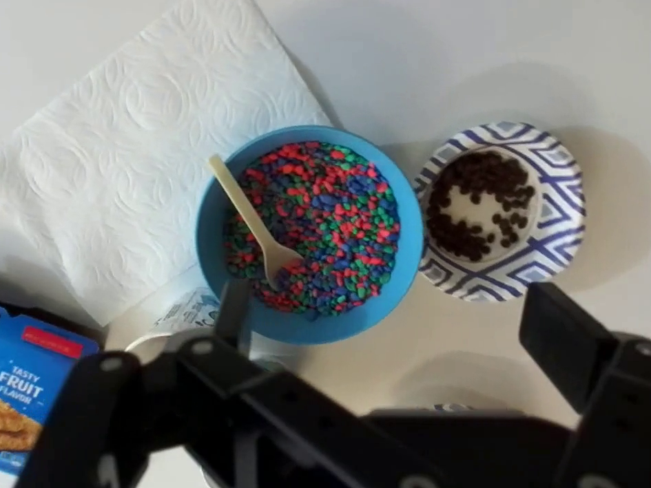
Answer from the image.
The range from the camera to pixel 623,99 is 44cm.
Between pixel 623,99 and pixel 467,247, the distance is 17cm.
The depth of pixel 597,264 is 48cm.
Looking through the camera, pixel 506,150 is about 43cm away.
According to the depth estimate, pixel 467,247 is 46cm from the camera.
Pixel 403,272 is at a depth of 41cm.
